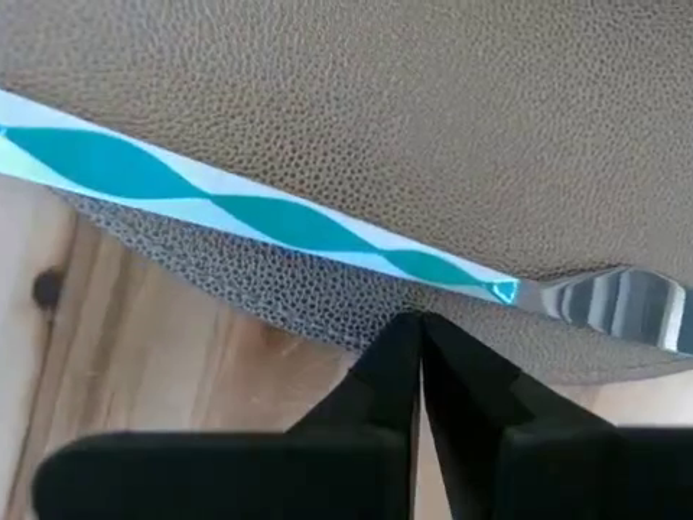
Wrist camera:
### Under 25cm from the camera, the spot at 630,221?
yes

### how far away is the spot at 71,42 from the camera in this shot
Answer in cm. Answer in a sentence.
It's roughly 9.2cm from the lens.

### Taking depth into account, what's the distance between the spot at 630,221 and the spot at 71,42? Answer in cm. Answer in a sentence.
I get 13.2cm.

